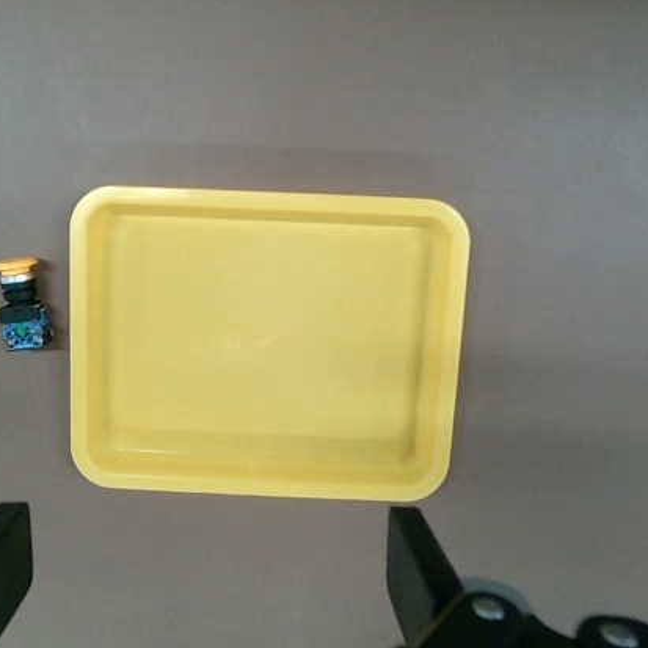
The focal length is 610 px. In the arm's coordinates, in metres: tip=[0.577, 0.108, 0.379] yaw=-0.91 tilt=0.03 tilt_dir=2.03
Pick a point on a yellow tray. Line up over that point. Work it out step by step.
Yellow tray: at (269, 338)
Where the gripper would land: (253, 320)
Offset right in the picture ≈ 0.014 m
Offset up in the picture ≈ -0.016 m
Picture right, in the arm's axes = (cos(yaw), sin(yaw)) = (cos(-0.91), sin(-0.91)) = (0.614, -0.790)
Picture up, in the arm's axes = (-sin(yaw), cos(yaw)) = (0.790, 0.614)
Move = offset right × picture right + offset up × picture up = 0.014 × (0.614, -0.790) + (-0.016) × (0.790, 0.614) = (-0.004, -0.021) m
New position = tip + move = (0.577, 0.108) + (-0.004, -0.021) = (0.573, 0.087) m
Length of the move = √((-0.004)² + (-0.021)²) = 0.021 m
Already lined up (within 0.02 m)? 0.021 ≥ 0.02, so no
